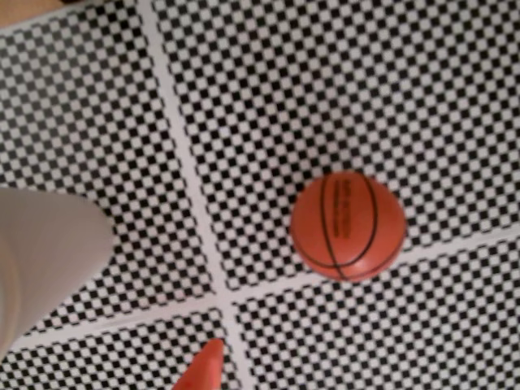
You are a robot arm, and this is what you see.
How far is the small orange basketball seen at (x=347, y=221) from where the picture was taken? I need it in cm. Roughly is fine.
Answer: Depth: 14 centimeters.
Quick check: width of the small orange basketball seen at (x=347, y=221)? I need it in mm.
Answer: 56 millimeters or so.
